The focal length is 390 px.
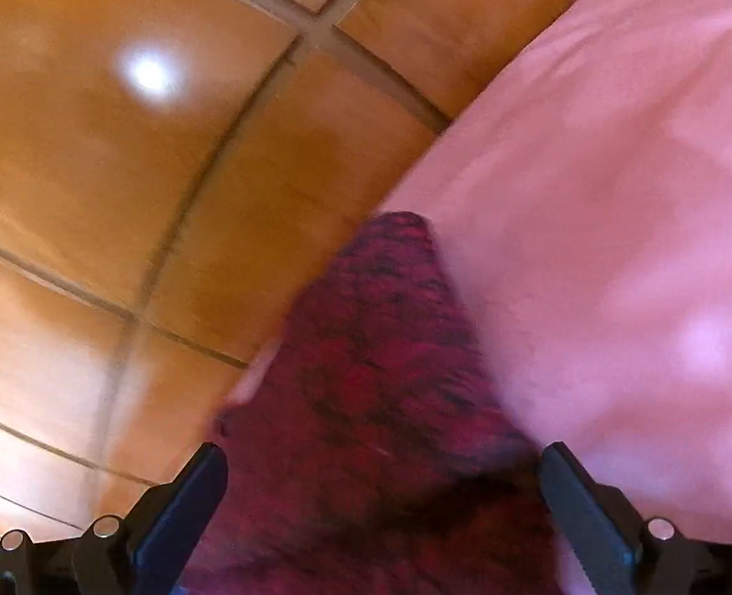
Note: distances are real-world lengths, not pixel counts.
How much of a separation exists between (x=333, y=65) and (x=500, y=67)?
0.191 m

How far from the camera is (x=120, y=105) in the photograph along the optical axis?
1.050ft

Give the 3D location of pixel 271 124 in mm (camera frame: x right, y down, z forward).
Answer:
(-100, -185, 377)

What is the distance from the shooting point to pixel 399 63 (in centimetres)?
36.8

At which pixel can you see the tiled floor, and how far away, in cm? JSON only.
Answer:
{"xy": [67, 171], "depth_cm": 33.1}

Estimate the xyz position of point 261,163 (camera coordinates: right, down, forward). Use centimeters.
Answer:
(-11.2, -14.6, 39.4)

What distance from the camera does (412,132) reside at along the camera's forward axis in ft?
1.346

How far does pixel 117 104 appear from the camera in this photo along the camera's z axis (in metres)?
0.318

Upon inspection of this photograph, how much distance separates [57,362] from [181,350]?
0.695ft

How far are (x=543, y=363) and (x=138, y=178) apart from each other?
0.421m

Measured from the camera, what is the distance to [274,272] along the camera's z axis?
0.459 meters

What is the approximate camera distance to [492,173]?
26.6 centimetres

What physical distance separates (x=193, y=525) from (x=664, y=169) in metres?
0.231

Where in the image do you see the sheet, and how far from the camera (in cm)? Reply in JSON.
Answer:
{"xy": [697, 202], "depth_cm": 11.7}

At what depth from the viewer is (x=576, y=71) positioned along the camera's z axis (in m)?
0.237

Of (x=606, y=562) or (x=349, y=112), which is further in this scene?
(x=349, y=112)

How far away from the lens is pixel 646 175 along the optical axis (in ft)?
0.477

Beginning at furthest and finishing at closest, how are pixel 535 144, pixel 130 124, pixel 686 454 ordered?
pixel 130 124 → pixel 535 144 → pixel 686 454

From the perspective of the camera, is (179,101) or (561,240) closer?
(561,240)
